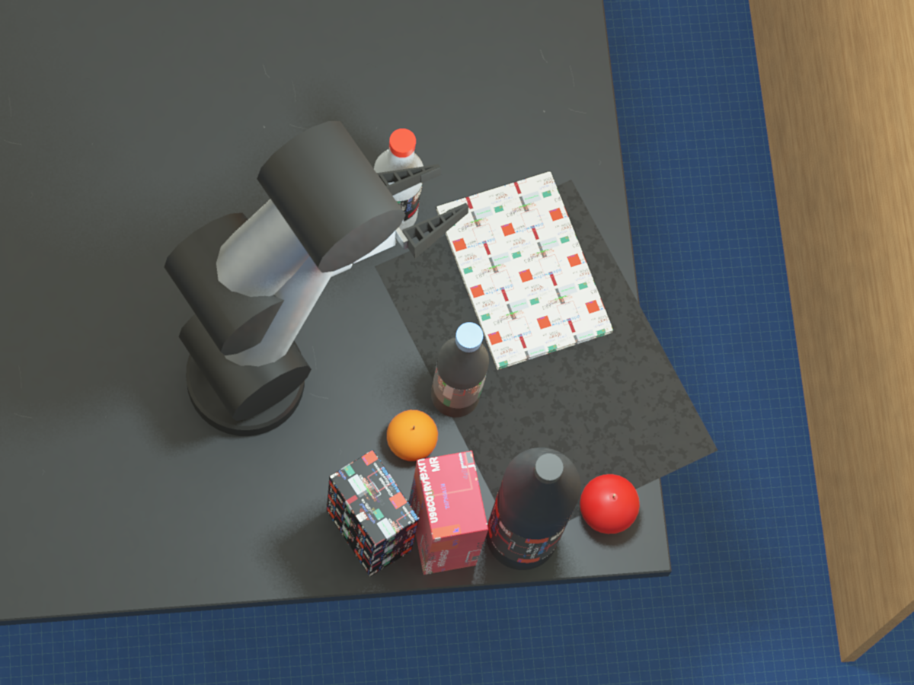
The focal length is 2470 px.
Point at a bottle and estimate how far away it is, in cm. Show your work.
Location: (532, 508)
Opposite edges: (496, 494), (566, 522)
Apparent span = sqrt((566 - 496)^2 + (522 - 494)^2) = 75 px
Real span ≈ 8.5 cm
Distance = focal length * real span / apparent span = 2470 * 8.5 / 75 = 279.9 cm
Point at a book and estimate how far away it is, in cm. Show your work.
Location: (525, 271)
Opposite edges: (494, 189), (555, 350)
Apparent span = sqrt((555 - 494)^2 + (350 - 189)^2) = 172 px
Real span ≈ 22.4 cm
Distance = focal length * real span / apparent span = 2470 * 22.4 / 172 = 321.7 cm
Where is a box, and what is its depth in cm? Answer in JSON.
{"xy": [448, 512], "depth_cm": 280.0}
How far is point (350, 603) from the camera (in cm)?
363.1
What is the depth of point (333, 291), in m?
3.065
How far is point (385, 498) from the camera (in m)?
2.822
